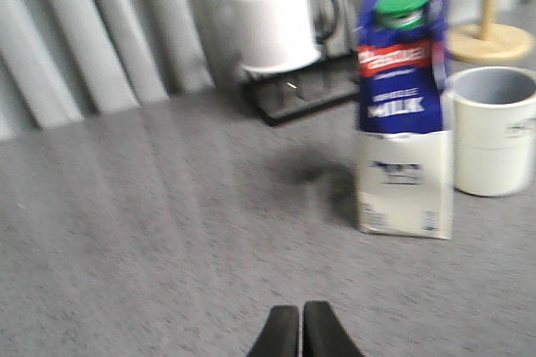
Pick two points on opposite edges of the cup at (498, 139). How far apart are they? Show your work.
Real span ≈ 12.2 cm
Opposite edges: (498, 66), (498, 195)
Apparent span = 195 − 66 = 129 px
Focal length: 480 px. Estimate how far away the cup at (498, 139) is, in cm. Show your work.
Depth = focal length × real span ÷ apparent span = 480 × 12.2 ÷ 129 = 45.4 cm
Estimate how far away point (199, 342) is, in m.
0.359
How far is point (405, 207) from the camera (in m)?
0.408
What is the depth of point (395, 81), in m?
0.342
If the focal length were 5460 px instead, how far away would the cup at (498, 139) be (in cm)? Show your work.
Depth = focal length × real span ÷ apparent span = 5460 × 12.2 ÷ 129 = 516.4 cm
